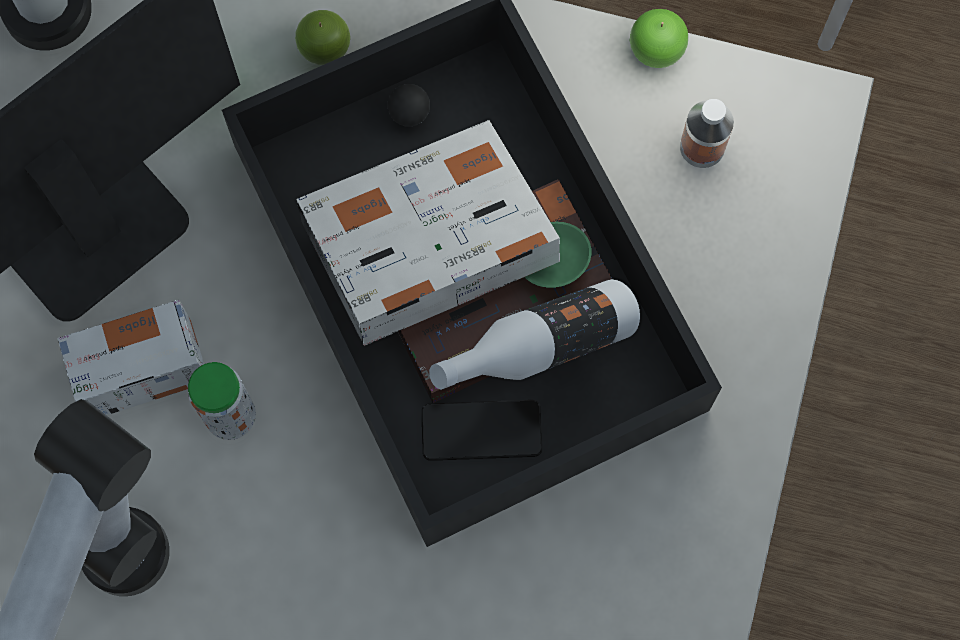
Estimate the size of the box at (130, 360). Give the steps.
Actual span ≈ 16.2 cm
Edge pixels: (69, 380), (196, 340)
Span in the image = √((196 - 69)² + (380 - 340)²) = 133 px
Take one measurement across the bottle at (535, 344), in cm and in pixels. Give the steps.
Actual span ≈ 7.3 cm
Edge pixels: (522, 311), (545, 369)
Span in the image = √((545 - 522)² + (369 - 311)²) = 62 px
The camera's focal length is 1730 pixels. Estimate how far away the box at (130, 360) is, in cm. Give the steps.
Depth = focal length × actual span / span in the image = 1730 × 16.2 / 133 = 210.7 cm
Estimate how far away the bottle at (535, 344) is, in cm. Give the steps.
Depth = focal length × actual span / span in the image = 1730 × 7.3 / 62 = 203.7 cm
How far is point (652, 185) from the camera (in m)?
2.29
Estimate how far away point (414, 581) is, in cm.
214.5
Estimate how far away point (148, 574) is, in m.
2.11
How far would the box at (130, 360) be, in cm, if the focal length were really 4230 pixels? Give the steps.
Depth = focal length × actual span / span in the image = 4230 × 16.2 / 133 = 515.2 cm
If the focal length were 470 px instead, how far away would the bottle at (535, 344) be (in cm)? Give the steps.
Depth = focal length × actual span / span in the image = 470 × 7.3 / 62 = 55.3 cm
